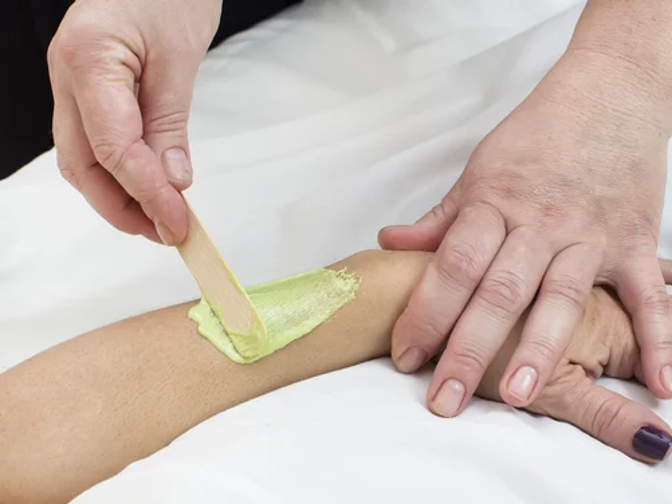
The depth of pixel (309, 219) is 698 millimeters.
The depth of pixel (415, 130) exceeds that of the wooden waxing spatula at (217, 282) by 201 millimeters.
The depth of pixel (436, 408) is 561 millimeters.
